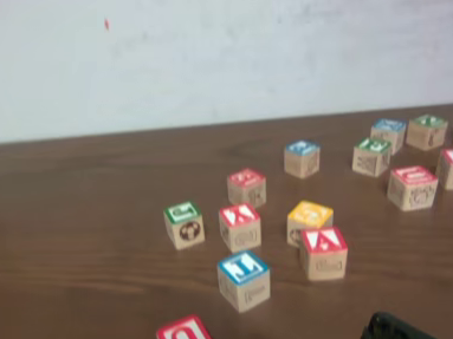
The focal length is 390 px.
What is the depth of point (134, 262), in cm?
36.4
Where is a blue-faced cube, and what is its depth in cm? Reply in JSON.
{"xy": [303, 151], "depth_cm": 43.0}
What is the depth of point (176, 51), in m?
0.563
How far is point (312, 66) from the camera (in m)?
0.549
